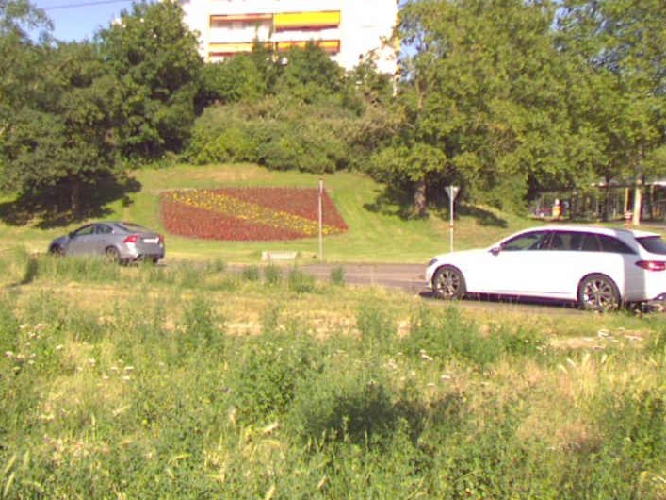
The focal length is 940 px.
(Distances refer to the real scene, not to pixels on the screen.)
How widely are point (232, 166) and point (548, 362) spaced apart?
45361 millimetres

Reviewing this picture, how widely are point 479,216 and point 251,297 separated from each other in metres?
38.3

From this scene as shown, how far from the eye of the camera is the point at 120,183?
151 ft

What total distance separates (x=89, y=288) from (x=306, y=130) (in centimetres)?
3685

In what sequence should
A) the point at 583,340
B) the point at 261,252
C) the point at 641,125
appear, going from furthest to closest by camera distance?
the point at 641,125, the point at 261,252, the point at 583,340

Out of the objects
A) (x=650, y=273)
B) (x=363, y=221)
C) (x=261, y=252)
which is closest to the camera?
(x=650, y=273)

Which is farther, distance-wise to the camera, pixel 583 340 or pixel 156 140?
pixel 156 140

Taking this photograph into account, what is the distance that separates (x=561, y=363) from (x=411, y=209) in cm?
4022

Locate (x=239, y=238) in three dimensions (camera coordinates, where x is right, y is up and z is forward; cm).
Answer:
(-431, 54, 4267)

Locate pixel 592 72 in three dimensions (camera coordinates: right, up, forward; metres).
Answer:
(20.24, 13.69, 76.59)

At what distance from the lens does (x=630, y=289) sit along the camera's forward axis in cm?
1645

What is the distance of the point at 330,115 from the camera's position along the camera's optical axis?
57.3m

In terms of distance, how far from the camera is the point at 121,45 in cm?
5232

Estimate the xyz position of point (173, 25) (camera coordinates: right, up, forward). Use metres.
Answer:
(-8.92, 12.18, 51.37)

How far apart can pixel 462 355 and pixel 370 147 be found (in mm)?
45804

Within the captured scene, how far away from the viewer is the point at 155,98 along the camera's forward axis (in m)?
52.8

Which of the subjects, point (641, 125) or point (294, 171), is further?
point (641, 125)

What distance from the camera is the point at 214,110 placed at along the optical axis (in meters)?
57.2

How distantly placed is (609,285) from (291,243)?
86.7ft

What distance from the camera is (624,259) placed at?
1657 cm

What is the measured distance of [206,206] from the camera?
4784cm

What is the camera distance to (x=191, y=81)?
57555 mm

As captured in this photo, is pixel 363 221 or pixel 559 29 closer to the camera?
pixel 363 221
